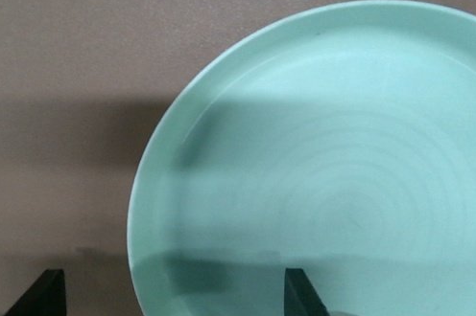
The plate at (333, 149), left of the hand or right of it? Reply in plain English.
To reach the plate at (333, 149), the hand has to go right.
